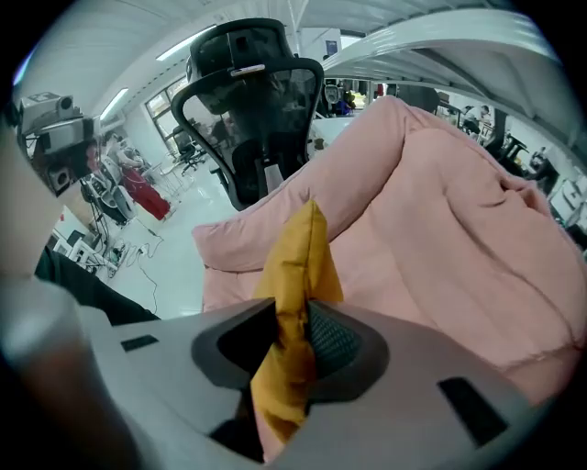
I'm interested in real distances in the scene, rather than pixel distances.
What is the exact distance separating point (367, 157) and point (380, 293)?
26.8 cm

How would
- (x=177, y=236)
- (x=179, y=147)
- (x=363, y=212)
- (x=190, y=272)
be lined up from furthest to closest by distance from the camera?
(x=179, y=147) → (x=177, y=236) → (x=190, y=272) → (x=363, y=212)

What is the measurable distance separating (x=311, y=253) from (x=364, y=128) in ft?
0.970

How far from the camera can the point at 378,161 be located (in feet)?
0.758

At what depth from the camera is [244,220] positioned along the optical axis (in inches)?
15.87

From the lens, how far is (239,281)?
0.431m

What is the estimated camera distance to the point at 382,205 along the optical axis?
0.794 feet

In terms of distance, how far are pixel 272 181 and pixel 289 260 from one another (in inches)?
22.21

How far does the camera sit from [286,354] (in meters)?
0.093

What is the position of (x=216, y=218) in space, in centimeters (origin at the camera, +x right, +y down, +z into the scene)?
(-107.8, -18.8, 180.4)

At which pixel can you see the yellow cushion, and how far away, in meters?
(295,266), 0.105 meters

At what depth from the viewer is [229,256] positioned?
408 millimetres

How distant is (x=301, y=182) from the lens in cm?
33.7

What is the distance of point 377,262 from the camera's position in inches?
9.74

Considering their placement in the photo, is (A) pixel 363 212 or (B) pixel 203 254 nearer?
(A) pixel 363 212

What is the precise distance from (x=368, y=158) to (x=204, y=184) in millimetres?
2919

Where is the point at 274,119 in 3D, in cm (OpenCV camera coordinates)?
(-6.9, -41.2, 42.4)

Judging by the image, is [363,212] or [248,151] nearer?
[363,212]

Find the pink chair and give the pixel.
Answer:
(440, 229)
